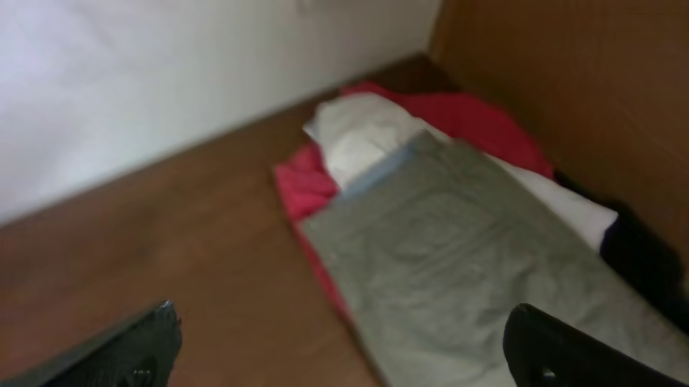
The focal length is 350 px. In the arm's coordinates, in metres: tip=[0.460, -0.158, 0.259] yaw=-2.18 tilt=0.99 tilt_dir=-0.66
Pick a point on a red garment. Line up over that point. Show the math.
Red garment: pixel (453, 112)
Where the gripper would land: (317, 384)
Offset right in the image ≈ 0.164 m
Offset up in the image ≈ 0.314 m
Image right, in the arm's axes = (cos(yaw), sin(yaw)) = (cos(-2.18), sin(-2.18)) = (-0.572, -0.820)
Image up, in the arm's axes = (-sin(yaw), cos(yaw)) = (0.820, -0.572)
Move = offset right · image right + offset up · image up = 0.164 · (-0.572, -0.820) + 0.314 · (0.820, -0.572) = (0.164, -0.314) m
Goal = tip + move = (0.460, -0.158) + (0.164, -0.314) = (0.624, -0.472) m
Length of the move = √(0.164² + (-0.314)²) = 0.354 m
Lined up before the move (within 0.02 m)? 0.354 ≥ 0.02, so no
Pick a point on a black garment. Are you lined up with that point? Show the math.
Black garment: pixel (637, 254)
Where the gripper would land: (317, 384)
Offset right in the image ≈ 0.341 m
Offset up in the image ≈ 0.126 m
Image right, in the arm's axes = (cos(yaw), sin(yaw)) = (cos(-2.18), sin(-2.18)) = (-0.572, -0.820)
Image up, in the arm's axes = (-sin(yaw), cos(yaw)) = (0.820, -0.572)
Move = offset right · image right + offset up · image up = 0.341 · (-0.572, -0.820) + 0.126 · (0.820, -0.572) = (-0.092, -0.352) m
Goal = tip + move = (0.460, -0.158) + (-0.092, -0.352) = (0.368, -0.510) m
Length of the move = √((-0.092)² + (-0.352)²) = 0.364 m
Lined up (within 0.02 m)? 0.364 ≥ 0.02, so no
